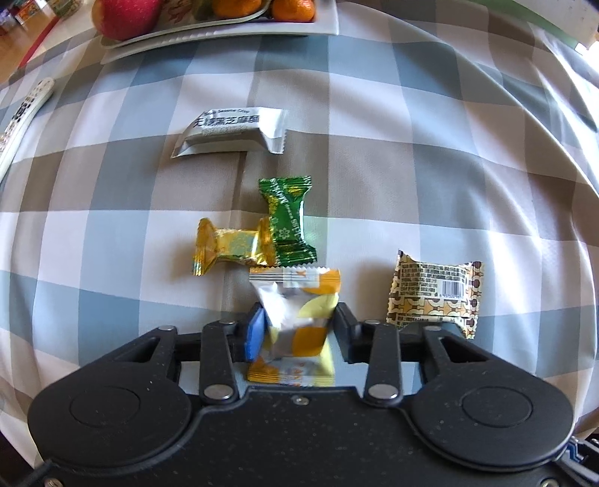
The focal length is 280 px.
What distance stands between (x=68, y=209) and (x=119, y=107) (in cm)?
10.3

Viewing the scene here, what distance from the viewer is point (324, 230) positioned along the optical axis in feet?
0.575

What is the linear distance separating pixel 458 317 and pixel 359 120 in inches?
6.03

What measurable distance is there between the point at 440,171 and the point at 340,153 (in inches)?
3.02

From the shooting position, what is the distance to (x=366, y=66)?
0.203 m

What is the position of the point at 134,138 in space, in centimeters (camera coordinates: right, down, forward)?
(-13.9, -8.8, 18.7)

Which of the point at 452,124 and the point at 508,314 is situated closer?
the point at 508,314

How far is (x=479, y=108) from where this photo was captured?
0.195 metres

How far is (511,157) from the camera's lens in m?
0.191

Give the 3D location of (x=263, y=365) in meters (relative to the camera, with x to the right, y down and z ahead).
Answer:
(-0.022, 0.067, 0.143)

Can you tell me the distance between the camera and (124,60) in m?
0.205

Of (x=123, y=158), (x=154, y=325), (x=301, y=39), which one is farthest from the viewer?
(x=301, y=39)

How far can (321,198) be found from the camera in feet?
0.588

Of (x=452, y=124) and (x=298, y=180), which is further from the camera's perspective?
(x=452, y=124)

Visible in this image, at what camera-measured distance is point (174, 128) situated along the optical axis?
0.617 feet

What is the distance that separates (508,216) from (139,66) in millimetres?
367

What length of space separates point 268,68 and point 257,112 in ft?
0.220

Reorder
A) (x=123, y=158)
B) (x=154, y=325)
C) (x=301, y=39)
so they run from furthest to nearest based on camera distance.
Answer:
(x=301, y=39) → (x=123, y=158) → (x=154, y=325)

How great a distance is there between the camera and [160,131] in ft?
0.615

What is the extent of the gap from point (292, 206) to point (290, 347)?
78mm

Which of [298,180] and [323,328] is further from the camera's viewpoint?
[298,180]

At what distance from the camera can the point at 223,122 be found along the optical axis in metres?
0.166

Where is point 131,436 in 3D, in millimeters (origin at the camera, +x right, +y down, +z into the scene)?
(-35, 39, 39)
